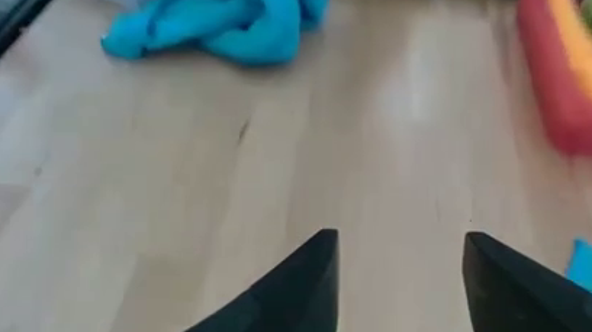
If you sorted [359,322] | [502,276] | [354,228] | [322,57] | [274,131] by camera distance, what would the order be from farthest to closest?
[322,57] → [274,131] → [354,228] → [359,322] → [502,276]

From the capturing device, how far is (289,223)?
35.2 cm

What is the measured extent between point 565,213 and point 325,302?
13.61 inches

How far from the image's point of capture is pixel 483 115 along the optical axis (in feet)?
1.416

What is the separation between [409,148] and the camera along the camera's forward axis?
0.402 meters

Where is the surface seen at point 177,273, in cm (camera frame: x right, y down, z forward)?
(-7.8, 7.2, 32.5)

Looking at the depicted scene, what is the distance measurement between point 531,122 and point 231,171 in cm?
28.2

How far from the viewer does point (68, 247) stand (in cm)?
33.8

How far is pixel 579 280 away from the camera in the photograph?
31.9cm

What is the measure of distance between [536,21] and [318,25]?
0.234 m

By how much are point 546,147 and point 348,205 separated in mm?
198

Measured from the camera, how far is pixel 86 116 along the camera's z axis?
420 millimetres

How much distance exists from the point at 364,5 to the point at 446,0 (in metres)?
0.104

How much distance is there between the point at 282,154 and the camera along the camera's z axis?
15.59 inches

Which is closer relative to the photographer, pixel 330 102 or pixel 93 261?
pixel 93 261

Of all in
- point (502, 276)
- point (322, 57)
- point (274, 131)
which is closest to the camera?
point (502, 276)

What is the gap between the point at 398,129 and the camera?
0.418 m

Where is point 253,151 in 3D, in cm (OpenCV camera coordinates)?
(-3.4, -1.2, 39.8)

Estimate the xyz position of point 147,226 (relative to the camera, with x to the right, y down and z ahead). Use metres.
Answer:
(-0.104, 0.044, 0.349)

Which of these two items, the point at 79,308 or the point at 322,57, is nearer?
the point at 79,308

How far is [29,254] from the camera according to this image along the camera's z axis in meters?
0.335

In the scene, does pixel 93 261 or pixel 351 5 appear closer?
pixel 93 261
